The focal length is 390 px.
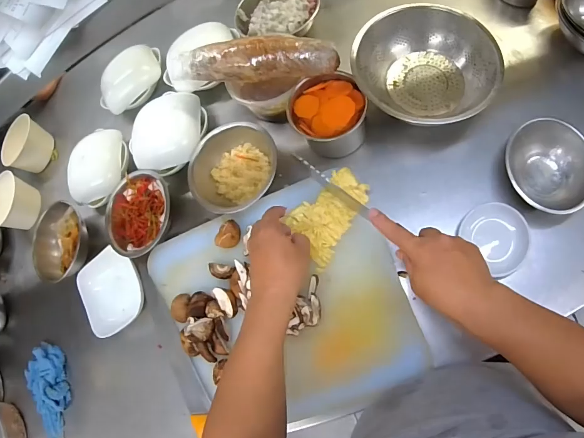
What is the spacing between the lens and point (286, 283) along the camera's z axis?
0.45 metres

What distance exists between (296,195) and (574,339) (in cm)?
44.7

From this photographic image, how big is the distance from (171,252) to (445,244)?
44.2 centimetres

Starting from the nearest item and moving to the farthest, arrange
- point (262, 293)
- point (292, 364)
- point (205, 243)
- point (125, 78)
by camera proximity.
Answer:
point (262, 293) < point (292, 364) < point (205, 243) < point (125, 78)

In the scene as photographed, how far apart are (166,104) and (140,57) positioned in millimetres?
193

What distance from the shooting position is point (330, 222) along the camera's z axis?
1.852ft

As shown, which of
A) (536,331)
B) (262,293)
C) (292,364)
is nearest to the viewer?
(536,331)

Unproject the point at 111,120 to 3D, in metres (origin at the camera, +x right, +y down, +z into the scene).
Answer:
(-0.460, -0.239, 0.871)

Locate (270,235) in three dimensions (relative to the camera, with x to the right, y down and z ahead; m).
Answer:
(-0.027, 0.020, 0.482)

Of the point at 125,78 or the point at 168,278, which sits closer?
the point at 168,278

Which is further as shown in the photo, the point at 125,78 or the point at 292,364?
the point at 125,78

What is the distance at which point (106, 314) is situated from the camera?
637 mm

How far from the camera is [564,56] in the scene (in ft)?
1.90

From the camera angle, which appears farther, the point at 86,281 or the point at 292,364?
the point at 86,281

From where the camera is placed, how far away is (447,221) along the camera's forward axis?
0.55 metres

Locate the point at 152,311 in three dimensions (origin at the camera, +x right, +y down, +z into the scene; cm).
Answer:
(-24.8, 16.2, 63.8)

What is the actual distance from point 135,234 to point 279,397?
0.41 metres

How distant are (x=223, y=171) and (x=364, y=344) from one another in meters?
0.37

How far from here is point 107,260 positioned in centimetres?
66.3

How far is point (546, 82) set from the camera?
0.58 metres

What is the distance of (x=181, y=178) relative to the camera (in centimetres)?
71.3

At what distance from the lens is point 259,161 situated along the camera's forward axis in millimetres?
648

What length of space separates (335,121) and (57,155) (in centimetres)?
74.8
